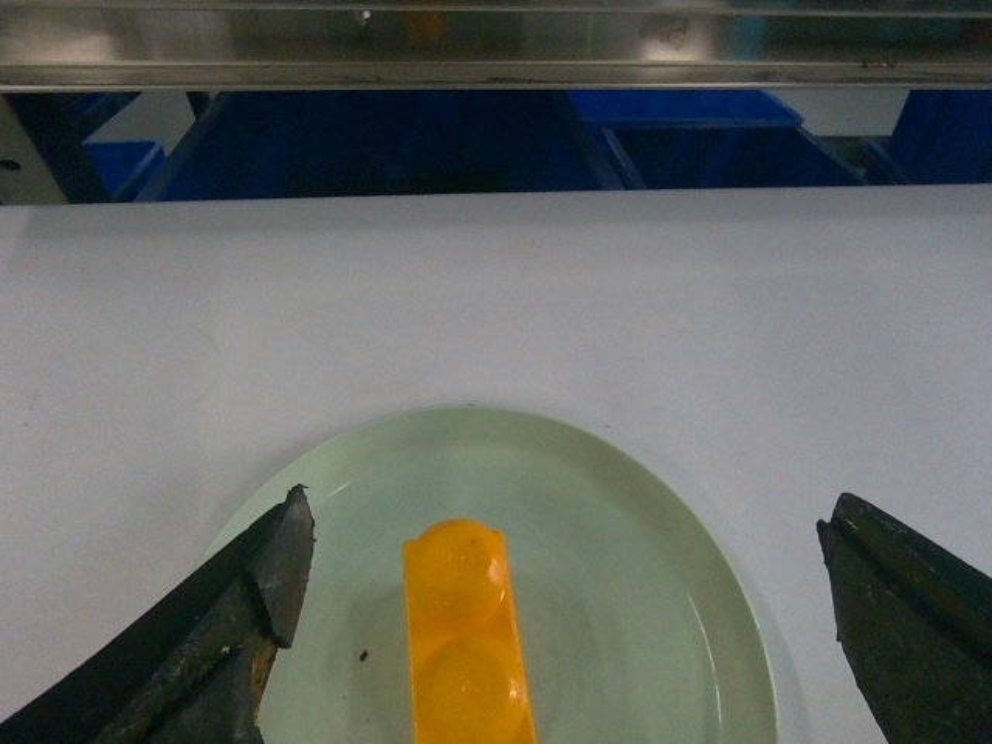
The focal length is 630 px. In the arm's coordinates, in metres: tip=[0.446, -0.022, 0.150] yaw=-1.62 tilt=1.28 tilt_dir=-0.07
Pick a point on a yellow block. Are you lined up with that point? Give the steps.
Yellow block: pixel (465, 636)
Where the gripper would land, going straight down: (538, 682)
Gap right in the image: about -0.017 m
Gap up in the image: about 0.008 m
Image right, in the arm's axes = (cos(yaw), sin(yaw)) = (cos(-1.62), sin(-1.62)) = (-0.049, -0.999)
Image up, in the arm's axes = (-sin(yaw), cos(yaw)) = (0.999, -0.049)
Move = gap right * image right + gap up * image up = -0.017 * (-0.049, -0.999) + 0.008 * (0.999, -0.049) = (0.009, 0.017) m
Goal = tip + move = (0.446, -0.022) + (0.009, 0.017) = (0.455, -0.005) m
Length of the move = sqrt(0.009^2 + 0.017^2) = 0.019 m
Lined up (within 0.02 m)? 0.019 < 0.02, so yes
